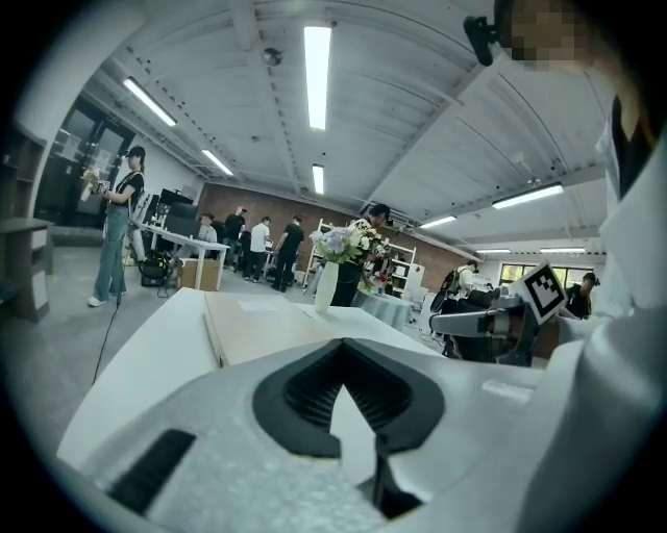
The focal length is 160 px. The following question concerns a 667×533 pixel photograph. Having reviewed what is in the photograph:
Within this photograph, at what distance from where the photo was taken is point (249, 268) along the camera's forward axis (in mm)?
3303

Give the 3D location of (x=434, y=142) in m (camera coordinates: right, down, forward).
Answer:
(1.338, -1.692, 1.632)

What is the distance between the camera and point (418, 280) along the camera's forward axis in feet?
14.76

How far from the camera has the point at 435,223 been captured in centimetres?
355.6

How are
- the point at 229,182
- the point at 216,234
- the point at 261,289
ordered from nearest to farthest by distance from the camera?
the point at 216,234
the point at 261,289
the point at 229,182

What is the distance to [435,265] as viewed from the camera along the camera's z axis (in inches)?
186.83

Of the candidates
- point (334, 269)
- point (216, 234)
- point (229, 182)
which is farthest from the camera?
point (229, 182)

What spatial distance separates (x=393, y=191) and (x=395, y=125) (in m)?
1.85

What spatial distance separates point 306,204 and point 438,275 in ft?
15.92

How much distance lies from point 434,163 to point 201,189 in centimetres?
652.2

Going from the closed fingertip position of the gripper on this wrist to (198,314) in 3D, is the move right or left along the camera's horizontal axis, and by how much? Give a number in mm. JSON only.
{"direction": "left", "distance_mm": 372}

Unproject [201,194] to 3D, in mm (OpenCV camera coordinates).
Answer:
(-4535, -2379, 4072)

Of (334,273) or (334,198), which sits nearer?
(334,273)

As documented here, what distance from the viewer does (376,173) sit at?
2867 mm

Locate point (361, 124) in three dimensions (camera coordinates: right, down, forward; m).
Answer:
(0.335, -1.934, 1.727)

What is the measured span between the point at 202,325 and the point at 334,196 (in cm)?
470.8

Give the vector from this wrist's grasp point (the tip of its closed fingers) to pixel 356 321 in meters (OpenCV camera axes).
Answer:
(0.078, 0.186, 0.532)

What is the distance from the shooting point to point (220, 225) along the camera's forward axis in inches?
99.58

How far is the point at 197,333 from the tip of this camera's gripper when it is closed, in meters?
0.36

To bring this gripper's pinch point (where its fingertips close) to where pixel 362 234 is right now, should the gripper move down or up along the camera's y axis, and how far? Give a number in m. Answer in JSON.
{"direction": "up", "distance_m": 0.174}

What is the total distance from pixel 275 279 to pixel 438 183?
3858 millimetres

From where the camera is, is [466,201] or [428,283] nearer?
[466,201]

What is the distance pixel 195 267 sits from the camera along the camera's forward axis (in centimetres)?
165.6

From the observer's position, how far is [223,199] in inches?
166.07

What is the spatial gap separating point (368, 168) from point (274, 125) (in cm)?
184.1

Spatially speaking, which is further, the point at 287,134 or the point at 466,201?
the point at 466,201

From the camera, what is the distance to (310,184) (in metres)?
4.15
